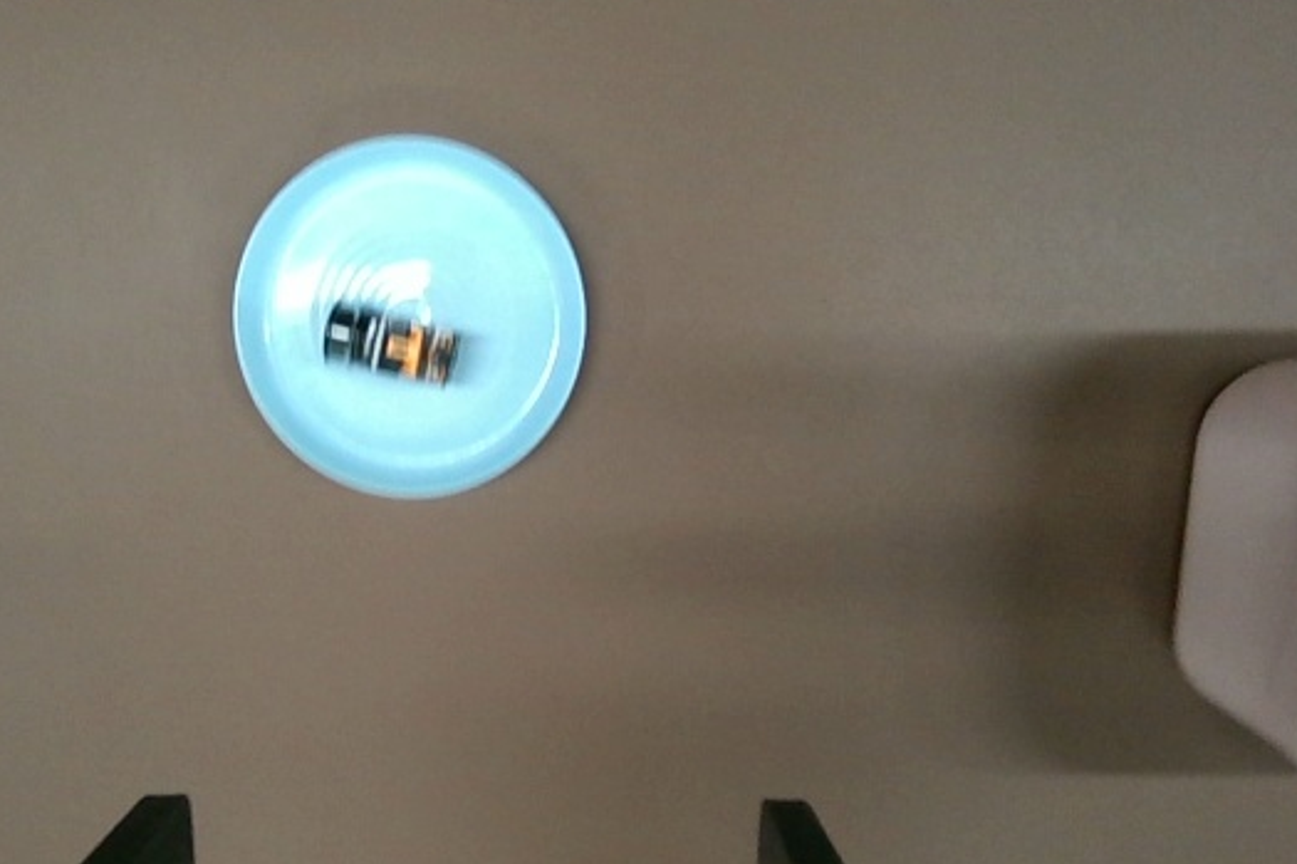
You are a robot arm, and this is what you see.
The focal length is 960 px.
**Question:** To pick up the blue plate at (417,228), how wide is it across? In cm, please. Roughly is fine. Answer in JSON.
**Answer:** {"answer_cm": 18}

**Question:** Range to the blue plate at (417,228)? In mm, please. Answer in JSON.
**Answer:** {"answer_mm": 506}

